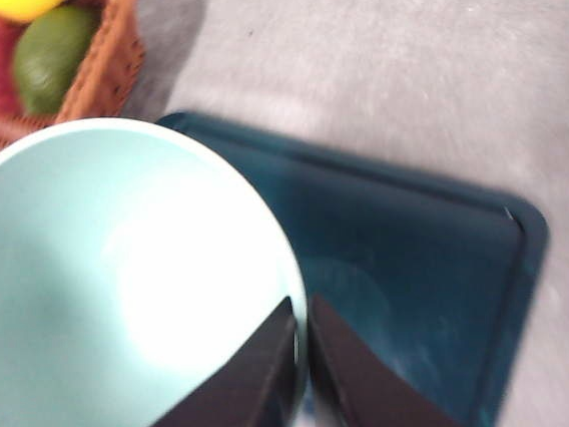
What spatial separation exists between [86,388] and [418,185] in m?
0.201

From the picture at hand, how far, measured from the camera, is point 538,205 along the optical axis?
0.257 metres

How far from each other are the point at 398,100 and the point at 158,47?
188 mm

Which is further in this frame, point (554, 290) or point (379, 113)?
point (379, 113)

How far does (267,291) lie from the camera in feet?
0.516

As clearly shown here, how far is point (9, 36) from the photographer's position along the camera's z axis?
0.312 metres

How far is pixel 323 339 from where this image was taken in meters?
0.096

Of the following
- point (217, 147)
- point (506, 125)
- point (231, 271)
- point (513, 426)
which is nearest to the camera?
point (231, 271)

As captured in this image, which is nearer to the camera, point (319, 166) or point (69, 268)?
point (69, 268)

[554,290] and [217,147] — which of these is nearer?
[554,290]

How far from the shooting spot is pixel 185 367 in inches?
6.68

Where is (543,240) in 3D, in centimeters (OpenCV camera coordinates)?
(14.3, 1.5, 24.6)

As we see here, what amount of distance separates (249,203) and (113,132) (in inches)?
1.92

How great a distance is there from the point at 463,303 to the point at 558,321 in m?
0.050

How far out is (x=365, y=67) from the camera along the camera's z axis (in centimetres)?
30.3

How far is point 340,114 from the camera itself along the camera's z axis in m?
0.300

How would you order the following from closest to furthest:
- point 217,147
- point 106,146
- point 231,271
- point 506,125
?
point 106,146 → point 231,271 → point 506,125 → point 217,147

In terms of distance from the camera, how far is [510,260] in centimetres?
25.1

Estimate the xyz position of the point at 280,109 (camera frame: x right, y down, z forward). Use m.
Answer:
(-0.002, -0.072, 0.312)

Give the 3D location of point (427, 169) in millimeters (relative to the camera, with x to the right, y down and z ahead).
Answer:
(89, -27, 277)

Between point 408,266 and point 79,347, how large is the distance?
17.6 cm

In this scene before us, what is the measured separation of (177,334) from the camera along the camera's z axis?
17.3 centimetres

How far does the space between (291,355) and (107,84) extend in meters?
0.266
